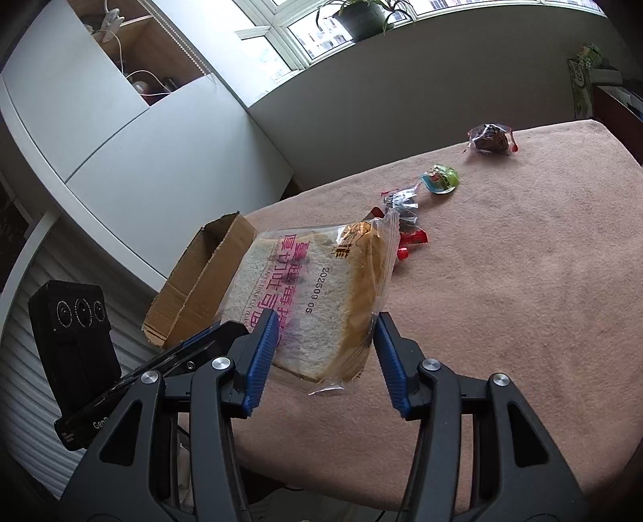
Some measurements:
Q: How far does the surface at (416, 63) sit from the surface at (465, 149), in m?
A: My estimate is 0.456 m.
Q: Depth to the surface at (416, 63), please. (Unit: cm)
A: Estimated at 50.8 cm.
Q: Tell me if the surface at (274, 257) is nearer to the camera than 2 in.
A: No
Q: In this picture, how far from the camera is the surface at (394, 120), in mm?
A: Its depth is about 674 mm.
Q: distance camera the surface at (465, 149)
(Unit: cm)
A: It's about 28.2 cm away.
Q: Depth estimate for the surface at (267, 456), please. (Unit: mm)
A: Around 167 mm.
